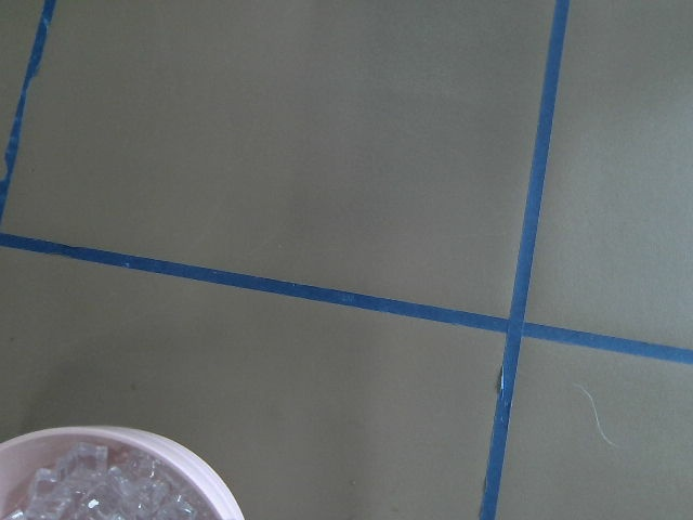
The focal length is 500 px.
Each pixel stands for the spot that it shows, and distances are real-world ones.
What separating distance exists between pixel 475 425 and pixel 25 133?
1.338 feet

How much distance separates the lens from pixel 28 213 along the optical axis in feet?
1.269

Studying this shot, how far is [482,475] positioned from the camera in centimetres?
34.6

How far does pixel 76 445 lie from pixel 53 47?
306 millimetres

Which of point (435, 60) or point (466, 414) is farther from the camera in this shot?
point (435, 60)

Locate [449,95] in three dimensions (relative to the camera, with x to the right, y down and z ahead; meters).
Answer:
(0.076, -0.121, 0.374)

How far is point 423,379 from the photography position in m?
0.355

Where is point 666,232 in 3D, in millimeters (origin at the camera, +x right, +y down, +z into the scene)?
(226, -19, 354)

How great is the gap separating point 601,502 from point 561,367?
0.093 metres

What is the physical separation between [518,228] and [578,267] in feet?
0.165

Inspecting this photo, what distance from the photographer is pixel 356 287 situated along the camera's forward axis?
1.196 feet

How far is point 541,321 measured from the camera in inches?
13.93

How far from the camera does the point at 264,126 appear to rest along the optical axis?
0.381 meters

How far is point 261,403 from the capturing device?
1.184 feet

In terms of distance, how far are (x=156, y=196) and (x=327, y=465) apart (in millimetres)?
235

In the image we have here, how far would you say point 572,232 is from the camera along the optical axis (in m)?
0.358

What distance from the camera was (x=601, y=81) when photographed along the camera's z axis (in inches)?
14.49

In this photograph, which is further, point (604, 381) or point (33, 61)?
point (33, 61)

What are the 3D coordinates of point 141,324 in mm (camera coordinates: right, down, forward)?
(-154, 49, 372)

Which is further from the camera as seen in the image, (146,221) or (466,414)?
(146,221)

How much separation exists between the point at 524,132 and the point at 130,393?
347 millimetres
